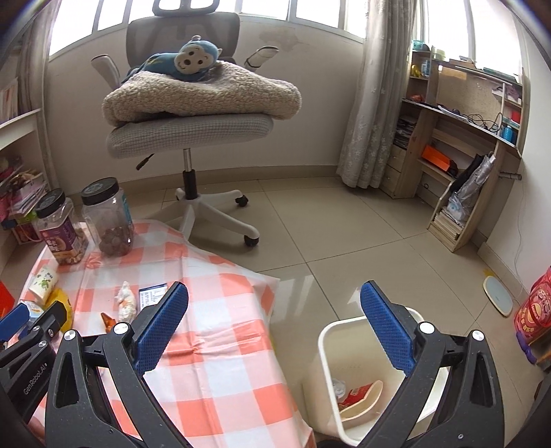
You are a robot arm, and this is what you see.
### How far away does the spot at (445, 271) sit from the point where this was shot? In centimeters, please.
78.7cm

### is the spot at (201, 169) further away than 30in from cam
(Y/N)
Y

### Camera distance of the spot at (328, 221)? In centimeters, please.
104.7cm

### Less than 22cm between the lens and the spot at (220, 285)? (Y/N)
N

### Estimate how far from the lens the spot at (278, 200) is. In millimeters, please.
1179mm

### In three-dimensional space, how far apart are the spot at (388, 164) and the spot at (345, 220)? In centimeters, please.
64.0cm

